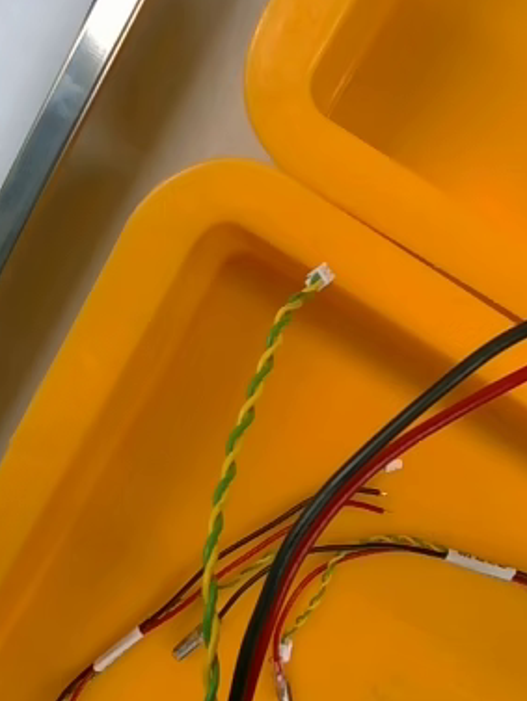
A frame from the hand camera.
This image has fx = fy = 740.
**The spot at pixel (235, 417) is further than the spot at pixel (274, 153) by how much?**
7.3 cm

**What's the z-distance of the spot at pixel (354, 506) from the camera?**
25.1 cm

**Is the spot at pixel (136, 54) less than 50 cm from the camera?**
yep

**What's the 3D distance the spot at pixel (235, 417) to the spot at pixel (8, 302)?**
8.7 cm

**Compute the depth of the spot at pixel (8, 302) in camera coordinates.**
25.1 cm

